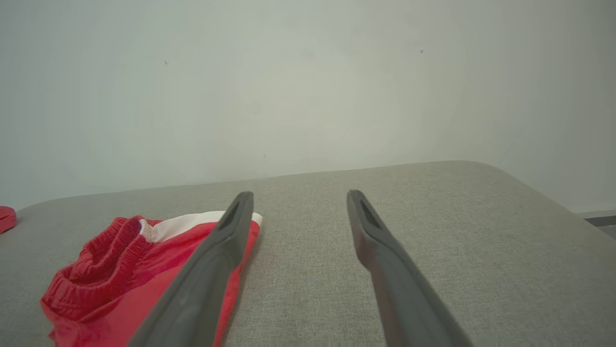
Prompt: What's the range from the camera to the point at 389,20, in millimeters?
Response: 490 mm.

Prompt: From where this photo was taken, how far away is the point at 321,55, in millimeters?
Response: 524 mm.

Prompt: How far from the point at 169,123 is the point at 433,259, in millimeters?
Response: 656 mm.

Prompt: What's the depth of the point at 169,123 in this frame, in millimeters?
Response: 601 mm.

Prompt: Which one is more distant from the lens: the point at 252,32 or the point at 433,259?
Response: The point at 252,32.

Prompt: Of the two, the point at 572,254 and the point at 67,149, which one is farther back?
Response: The point at 67,149.

